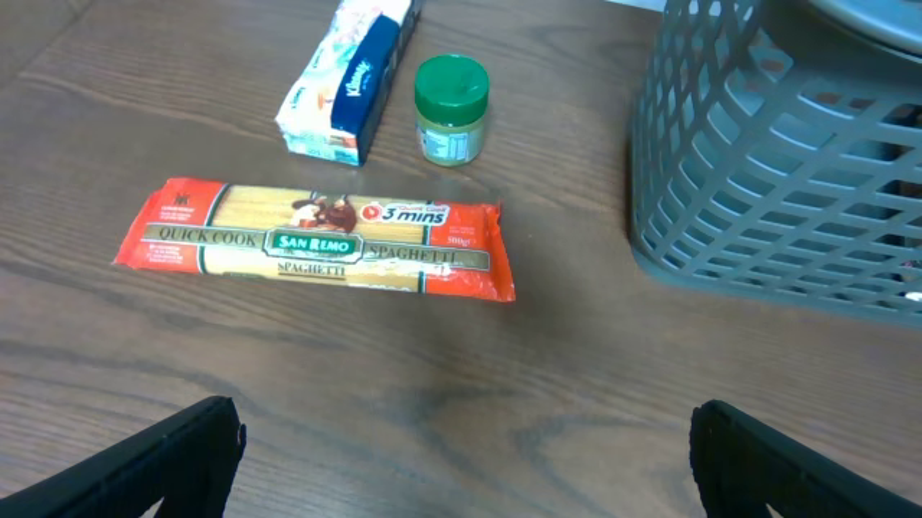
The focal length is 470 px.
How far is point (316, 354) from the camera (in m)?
0.37
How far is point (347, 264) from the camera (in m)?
0.38
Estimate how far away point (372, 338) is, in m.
0.38
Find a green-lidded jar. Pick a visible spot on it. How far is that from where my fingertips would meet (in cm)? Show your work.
Where the fingertips would meet: at (460, 424), depth ≈ 9.5 cm
Green-lidded jar: at (453, 79), depth ≈ 40.2 cm
Forward = object depth - fingertip depth = 40.2 - 9.5 = 30.7 cm
Right of the fingertips ≈ -1.0 cm
Down from the fingertips ≈ -18.8 cm
Straight-line distance = √(forward² + right² + down²) = √(30.7² + (-1.0)² + (-18.8)²) = 36.0 cm
